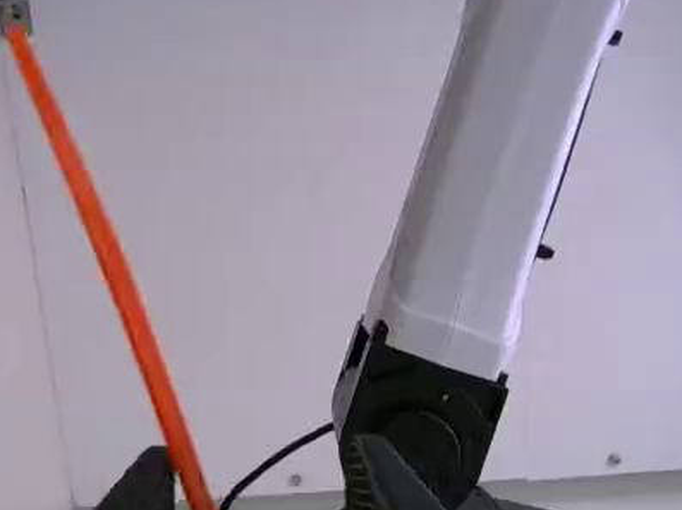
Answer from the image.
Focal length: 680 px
The surface at (548, 481) and the surface at (663, 47) sit about 55.5 cm from each other.
Of the surface at (308, 150) and the surface at (548, 481), the one with the larger depth is the surface at (548, 481).
Measured from the camera, the surface at (655, 387) is 89.4 cm away.
The distance of the surface at (57, 473) from the surface at (655, 387) is about 76.7 cm.
The vector from the surface at (98, 423) to the surface at (308, 150) has a length of 44.5 cm.
